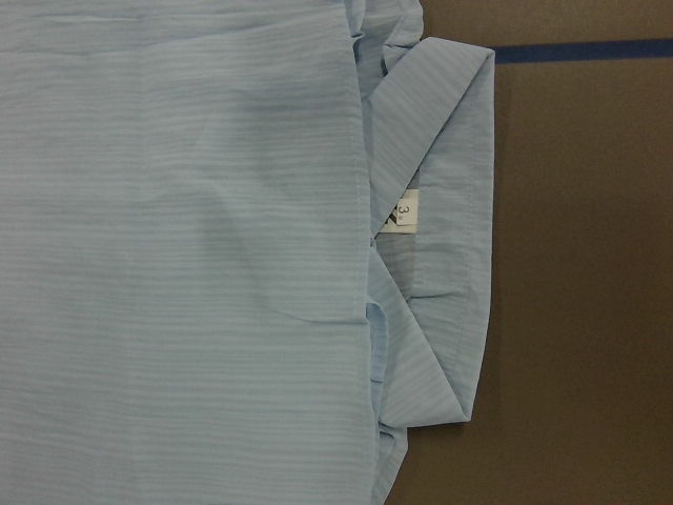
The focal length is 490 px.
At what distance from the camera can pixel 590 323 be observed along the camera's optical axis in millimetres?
255

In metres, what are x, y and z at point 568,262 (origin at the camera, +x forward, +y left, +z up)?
(0.259, -0.123, -0.006)

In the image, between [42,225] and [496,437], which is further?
[42,225]

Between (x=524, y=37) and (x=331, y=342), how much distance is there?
203mm

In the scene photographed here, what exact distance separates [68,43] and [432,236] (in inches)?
10.89

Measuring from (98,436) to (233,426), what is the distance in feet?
0.300

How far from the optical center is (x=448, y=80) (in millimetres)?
269

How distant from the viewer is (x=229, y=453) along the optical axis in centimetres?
28.9

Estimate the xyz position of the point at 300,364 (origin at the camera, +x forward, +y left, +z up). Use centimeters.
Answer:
(28.5, 2.2, -6.7)

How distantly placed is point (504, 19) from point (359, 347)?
20.2 cm

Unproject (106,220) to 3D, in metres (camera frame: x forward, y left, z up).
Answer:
(0.318, 0.151, 0.020)

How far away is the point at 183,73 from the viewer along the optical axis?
0.309 meters

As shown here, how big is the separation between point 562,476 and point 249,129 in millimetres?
262

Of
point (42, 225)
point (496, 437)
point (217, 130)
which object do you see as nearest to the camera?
point (496, 437)

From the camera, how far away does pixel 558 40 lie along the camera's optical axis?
26.6 centimetres

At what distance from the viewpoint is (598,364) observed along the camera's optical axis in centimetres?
25.3

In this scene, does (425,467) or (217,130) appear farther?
(217,130)

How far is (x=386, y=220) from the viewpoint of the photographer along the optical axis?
28.0 centimetres

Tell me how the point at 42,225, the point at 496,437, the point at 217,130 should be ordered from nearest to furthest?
the point at 496,437 → the point at 217,130 → the point at 42,225

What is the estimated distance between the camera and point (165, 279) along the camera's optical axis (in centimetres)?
30.6

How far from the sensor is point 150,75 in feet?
1.032

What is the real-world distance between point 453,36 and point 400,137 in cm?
6.6

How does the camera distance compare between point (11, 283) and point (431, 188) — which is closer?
point (431, 188)
